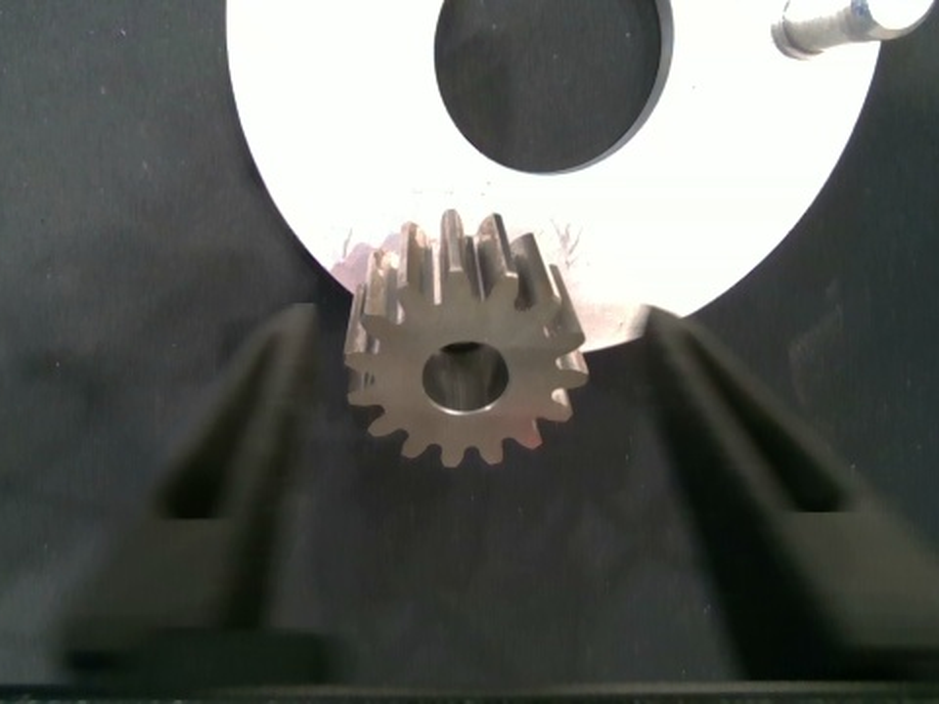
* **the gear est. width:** 4.0 cm
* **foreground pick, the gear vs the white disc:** the gear
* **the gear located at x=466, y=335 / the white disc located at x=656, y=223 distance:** 6.6 cm
